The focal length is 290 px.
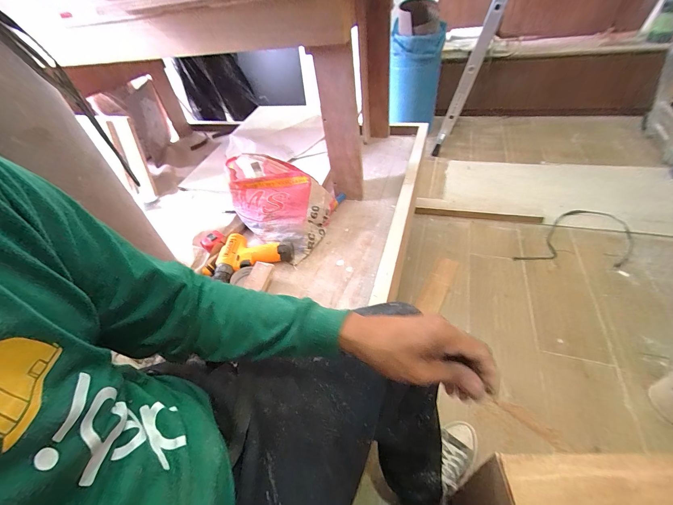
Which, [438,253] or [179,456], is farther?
[438,253]

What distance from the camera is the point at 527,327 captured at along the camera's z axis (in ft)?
3.296

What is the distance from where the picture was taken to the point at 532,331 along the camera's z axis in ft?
3.254

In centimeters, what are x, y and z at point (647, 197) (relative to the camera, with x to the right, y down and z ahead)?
(154.0, -27.1, 143.3)

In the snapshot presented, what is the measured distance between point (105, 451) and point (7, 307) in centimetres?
13.9

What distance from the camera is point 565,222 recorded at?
1377 millimetres

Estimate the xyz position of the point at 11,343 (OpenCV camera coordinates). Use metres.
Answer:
(-0.208, 0.058, 0.185)

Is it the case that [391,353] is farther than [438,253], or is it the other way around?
[438,253]

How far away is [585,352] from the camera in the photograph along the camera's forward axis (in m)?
0.912

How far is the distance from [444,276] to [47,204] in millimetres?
1137

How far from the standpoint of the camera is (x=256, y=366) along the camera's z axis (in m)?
0.430

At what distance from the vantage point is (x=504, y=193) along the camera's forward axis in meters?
1.595

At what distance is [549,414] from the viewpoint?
800 mm

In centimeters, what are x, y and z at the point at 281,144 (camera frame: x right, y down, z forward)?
(-24.1, -46.9, 125.7)

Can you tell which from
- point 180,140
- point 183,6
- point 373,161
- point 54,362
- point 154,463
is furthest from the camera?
point 180,140

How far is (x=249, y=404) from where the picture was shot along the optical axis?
0.393 meters

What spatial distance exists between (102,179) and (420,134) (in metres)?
1.152

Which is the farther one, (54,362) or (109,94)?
(109,94)

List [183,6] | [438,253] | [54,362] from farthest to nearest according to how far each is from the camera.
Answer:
[438,253] → [183,6] → [54,362]

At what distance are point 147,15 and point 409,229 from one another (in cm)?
120.3

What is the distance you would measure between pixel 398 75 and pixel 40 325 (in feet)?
7.141

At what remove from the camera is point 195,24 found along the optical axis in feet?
2.346

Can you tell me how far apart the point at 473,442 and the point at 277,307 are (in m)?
0.690
